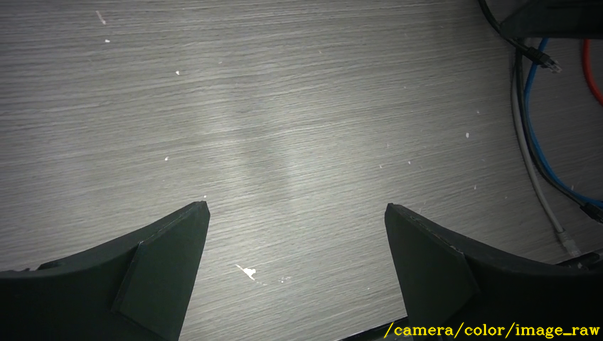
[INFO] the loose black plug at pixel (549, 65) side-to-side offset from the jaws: Right: 11.3 in.
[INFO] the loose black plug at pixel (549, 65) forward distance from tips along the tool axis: 9.2 in.
